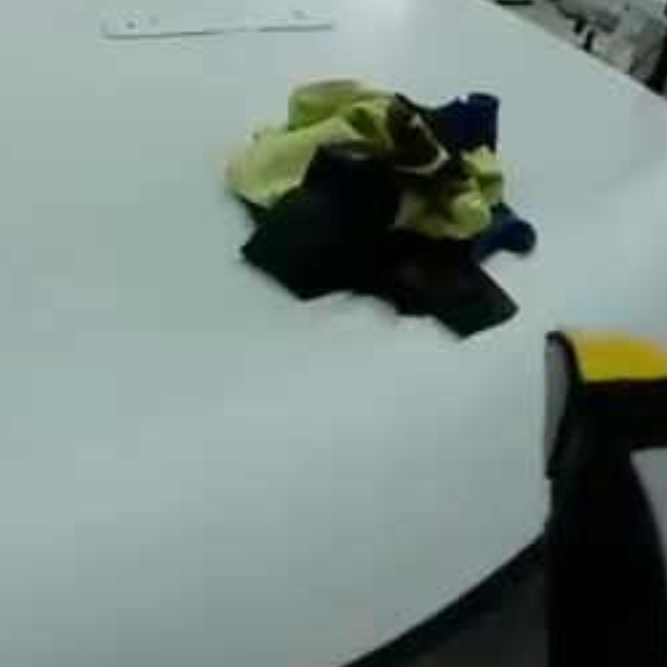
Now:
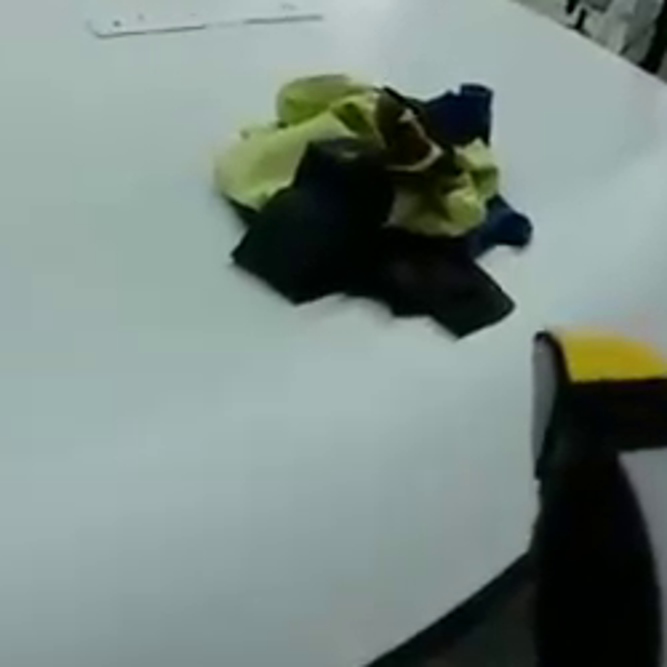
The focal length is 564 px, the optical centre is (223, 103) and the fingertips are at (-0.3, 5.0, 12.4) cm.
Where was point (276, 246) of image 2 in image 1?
[284, 244]
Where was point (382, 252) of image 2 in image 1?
[389, 253]
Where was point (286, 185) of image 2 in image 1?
[296, 185]
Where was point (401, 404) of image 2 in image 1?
[404, 406]
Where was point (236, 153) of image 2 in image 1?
[247, 154]
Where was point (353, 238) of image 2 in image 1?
[360, 237]
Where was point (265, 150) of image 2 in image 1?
[275, 152]
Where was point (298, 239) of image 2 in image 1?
[307, 236]
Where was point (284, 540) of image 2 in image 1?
[286, 532]
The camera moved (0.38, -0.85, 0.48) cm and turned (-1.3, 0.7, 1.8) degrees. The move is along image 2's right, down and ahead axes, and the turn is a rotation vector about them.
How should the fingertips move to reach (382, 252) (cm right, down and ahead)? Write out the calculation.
Same point in image 1: (389, 253)
Lens distortion: small
Without the rotation = (389, 253) rotated by (1.3, -0.7, -1.8) degrees = (385, 234)
Shift in y = 234 - 252 = -18 px
Pixels from centre = 234 - 103 = 131 px
Depth = (focal length * move down - pixels from centre * move ahead) / shift = (564 * (-0.85) - 131 * 0.48) / (-18) = (-479.4 - 62.88) / (-18) = -542.28 / (-18) = 30.1 cm
Right of the camera: about 9.0 cm
Down from the camera: about 8.4 cm
Offset = (right, down, depth) - fingertips = (9.0, 8.4, 30.1) - (-0.3, 5.0, 12.4) = (9.3, 3.4, 17.7) cm
Is that point where the fingertips would close? no
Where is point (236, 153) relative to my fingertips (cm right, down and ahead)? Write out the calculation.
Same point in image 1: (247, 154)
Lens distortion: small
Without the rotation = (247, 154) rotated by (1.3, -0.7, -1.8) degrees = (241, 140)
Shift in y = 140 - 153 = -13 px
Pixels from centre = 140 - 103 = 37 px
Depth = (focal length * move down - pixels from centre * move ahead) / shift = (564 * (-0.85) - 37 * 0.48) / (-13) = (-479.4 - 17.76) / (-13) = -497.16 / (-13) = 38.2 cm
Right of the camera = (x - centre x) * depth / focal length = (236 - 223) * 38.2 / 564 = 0.9 cm
Down from the camera = (y - centre y) * depth / focal length = (153 - 103) * 38.2 / 564 = 3.4 cm
Offset = (right, down, depth) - fingertips = (0.9, 3.4, 38.2) - (-0.3, 5.0, 12.4) = (1.2, -1.6, 25.8) cm
Is that point where the fingertips would close? no
